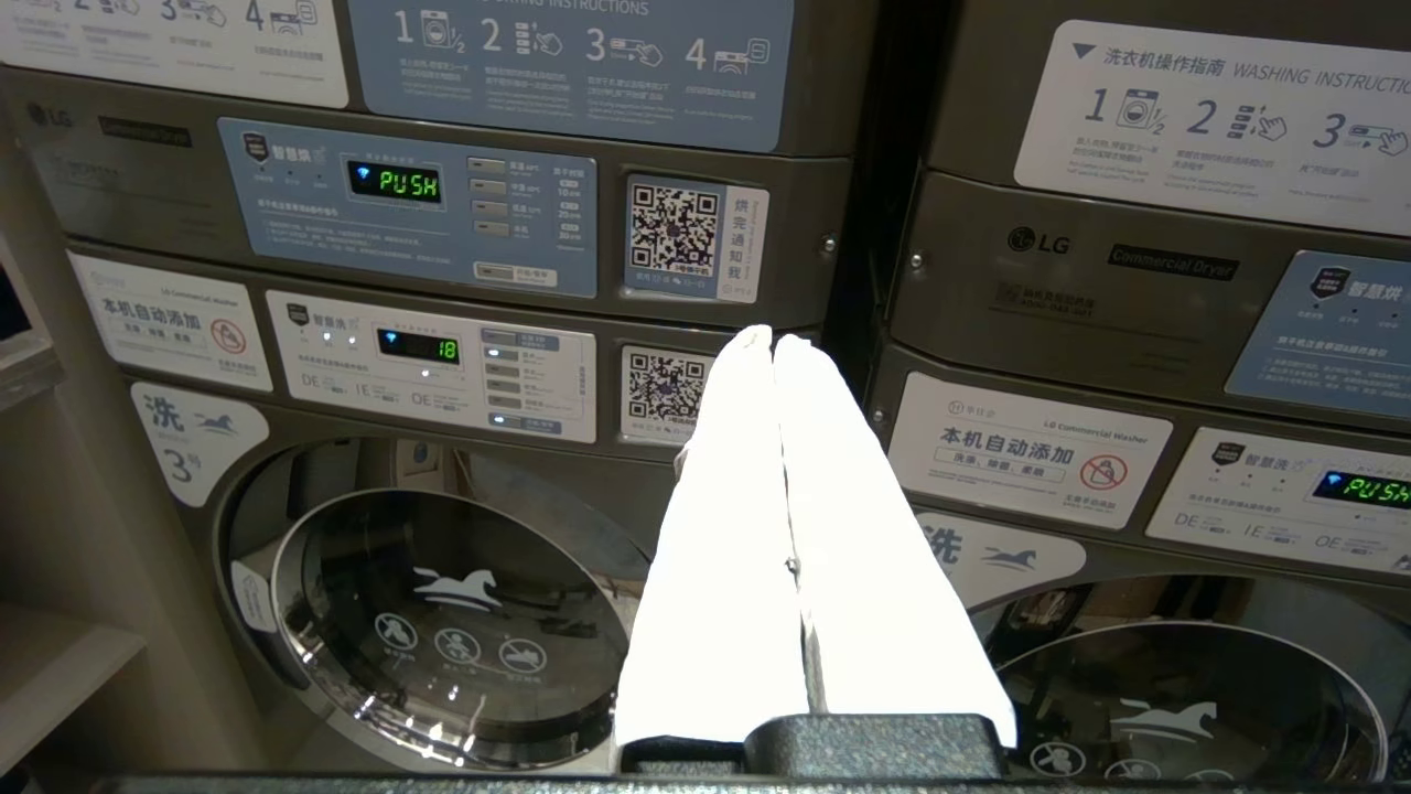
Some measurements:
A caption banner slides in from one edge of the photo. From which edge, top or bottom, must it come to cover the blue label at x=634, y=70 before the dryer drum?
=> Top
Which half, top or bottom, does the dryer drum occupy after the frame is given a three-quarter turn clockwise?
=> Bottom
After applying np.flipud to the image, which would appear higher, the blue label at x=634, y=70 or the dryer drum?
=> The dryer drum
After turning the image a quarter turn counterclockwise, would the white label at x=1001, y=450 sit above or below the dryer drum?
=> Above
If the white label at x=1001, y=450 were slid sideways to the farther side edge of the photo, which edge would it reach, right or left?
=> Left
